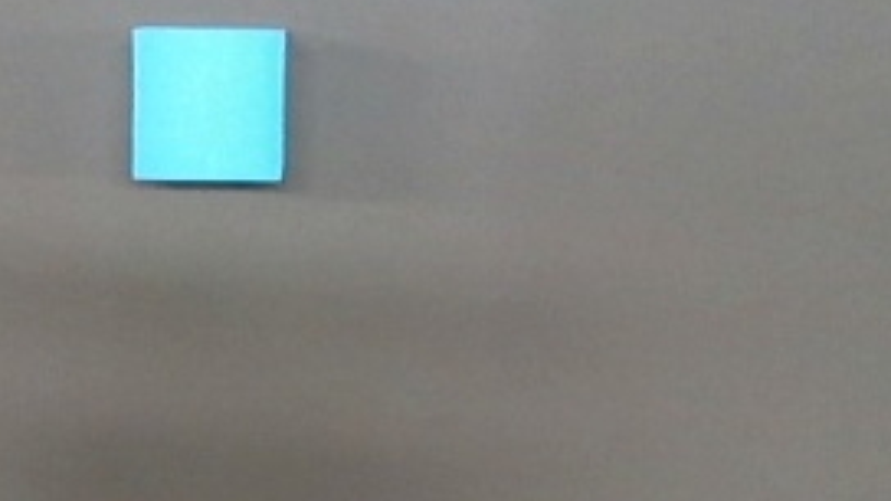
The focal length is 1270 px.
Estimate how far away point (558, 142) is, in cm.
56.3
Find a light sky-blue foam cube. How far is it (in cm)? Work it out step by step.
Position in the image: (208, 86)
Opposite edges: (209, 27), (209, 181)
Apparent size = 181 - 27 = 154 px
Physical size ≈ 6.1 cm
Depth = focal length * physical size / apparent size = 1270 * 6.1 / 154 = 50.3 cm
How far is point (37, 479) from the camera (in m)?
0.599
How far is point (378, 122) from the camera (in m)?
0.563
